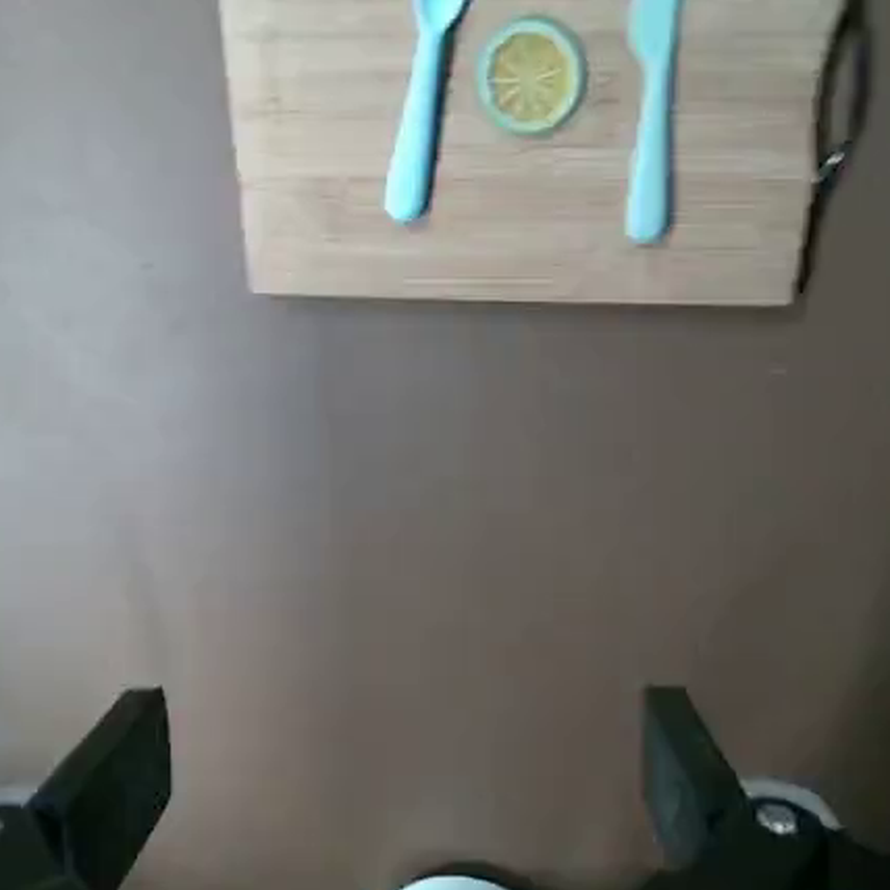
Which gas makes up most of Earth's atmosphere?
Nitrogen makes up most of Earth's atmosphere.
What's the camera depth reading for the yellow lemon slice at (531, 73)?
About 44.4 cm.
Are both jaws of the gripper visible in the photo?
Yes, both are visible.
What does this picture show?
A robot gripper's view of a brownish-grey surface with a wooden board holding two light blue utensils and a round citrus-slice item.
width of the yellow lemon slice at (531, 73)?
About 5.9 cm.
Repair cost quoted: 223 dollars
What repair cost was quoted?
223 dollars
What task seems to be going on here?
A gripper seems to be getting ready to handle items on or around a board.
